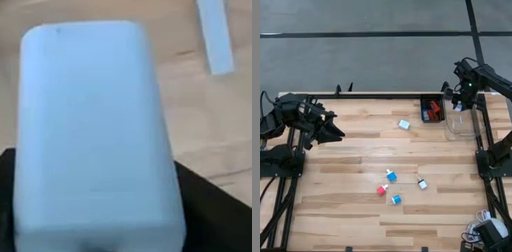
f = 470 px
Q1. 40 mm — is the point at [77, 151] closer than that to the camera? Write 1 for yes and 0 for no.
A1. 0

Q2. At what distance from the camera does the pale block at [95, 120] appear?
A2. 85 mm or so.

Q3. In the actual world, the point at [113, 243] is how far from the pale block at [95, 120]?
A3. About 21 mm apart.

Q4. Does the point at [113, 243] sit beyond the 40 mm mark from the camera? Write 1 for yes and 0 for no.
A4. 1

